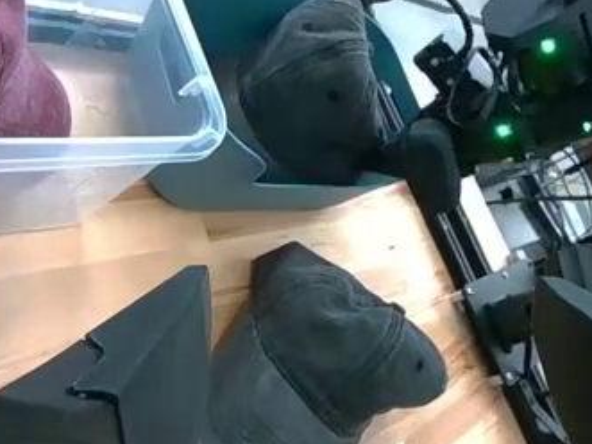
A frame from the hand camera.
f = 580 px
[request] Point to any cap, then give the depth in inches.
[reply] (315, 380), 17.2 in
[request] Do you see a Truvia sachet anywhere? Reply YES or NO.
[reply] NO
